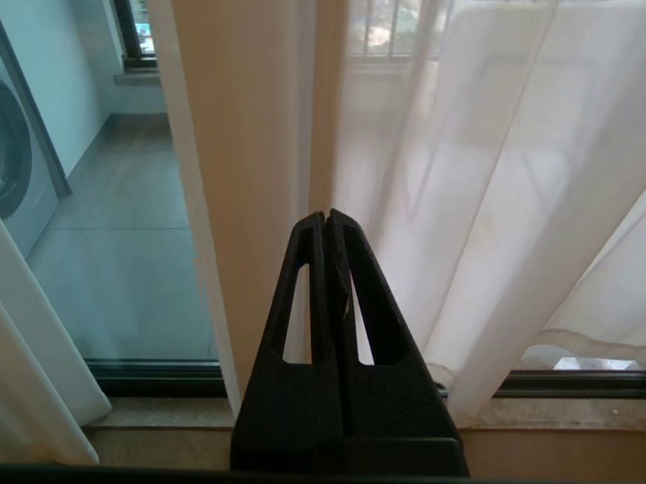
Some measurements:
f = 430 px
**Question:** I want to know how far pixel (172, 44) is from the camera.
**Answer:** Roughly 38.6 cm

**Question:** What's the depth to pixel (165, 388)?
**Answer:** Roughly 106.8 cm

**Question:** is pixel (192, 113) further away than 18 cm from cam
Return a boolean.
**Answer:** True

**Question:** What is the depth value of pixel (264, 70)?
**Answer:** Roughly 42.3 cm

